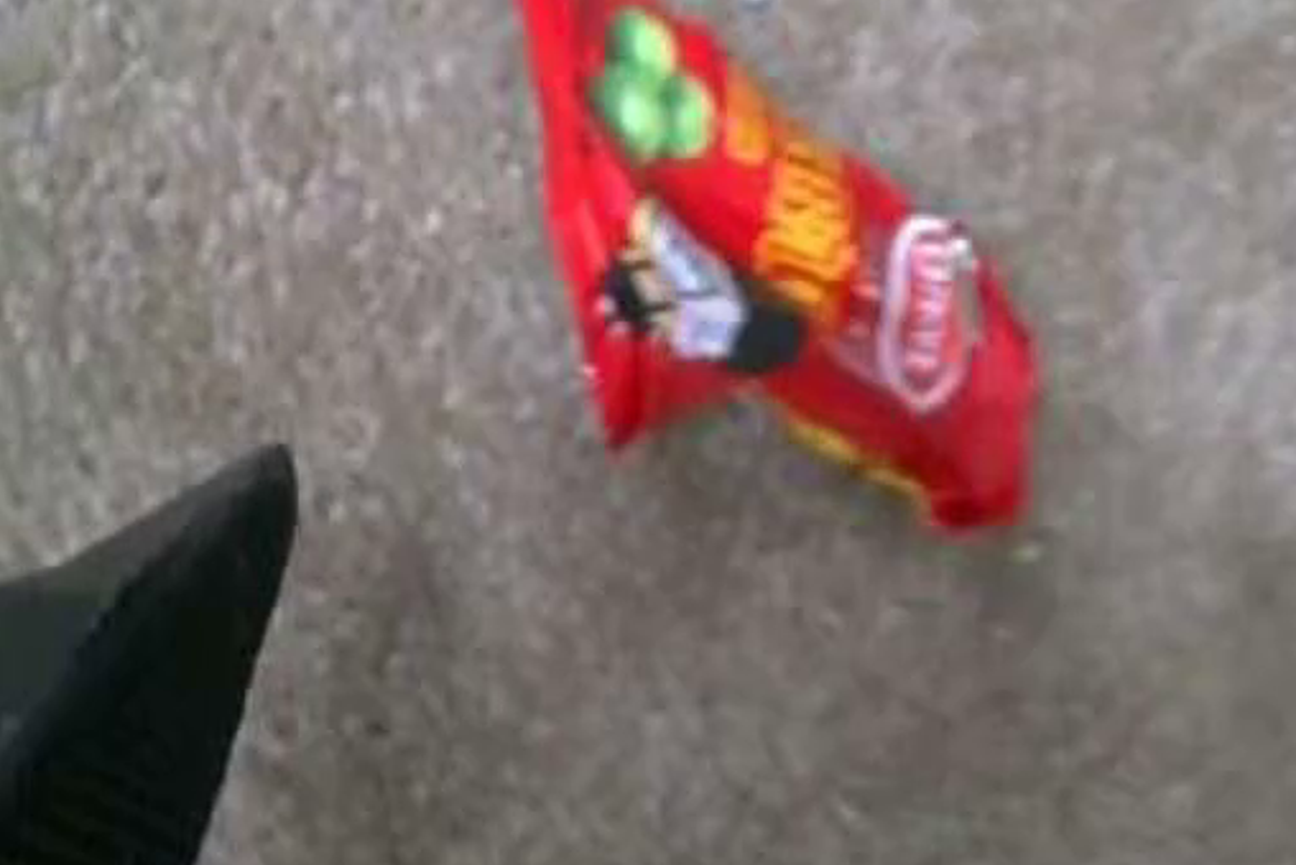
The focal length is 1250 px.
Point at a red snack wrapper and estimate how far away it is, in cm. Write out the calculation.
Location: (741, 251)
Edges: (546, 147), (1014, 513)
Size in pixels = √((1014 − 546)² + (513 − 147)²) = 594 px
Real size ≈ 6.7 cm
Depth = focal length × real size ÷ size in pixels = 1250 × 6.7 ÷ 594 = 14.1 cm
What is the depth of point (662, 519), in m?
0.16
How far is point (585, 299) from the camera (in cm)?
14.0
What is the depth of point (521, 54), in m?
0.15
